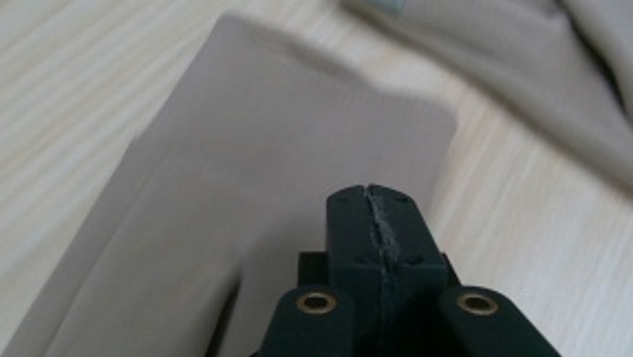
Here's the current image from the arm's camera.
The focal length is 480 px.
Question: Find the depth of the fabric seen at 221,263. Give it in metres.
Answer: About 0.123 metres.

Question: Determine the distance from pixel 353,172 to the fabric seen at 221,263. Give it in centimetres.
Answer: Somewhere around 5.1 centimetres.

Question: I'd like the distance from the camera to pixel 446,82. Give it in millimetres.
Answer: Its depth is about 173 millimetres.

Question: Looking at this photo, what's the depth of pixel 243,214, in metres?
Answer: The camera is 0.141 metres from pixel 243,214.

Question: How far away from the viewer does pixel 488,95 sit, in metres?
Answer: Around 0.172 metres.

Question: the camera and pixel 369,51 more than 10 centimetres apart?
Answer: yes

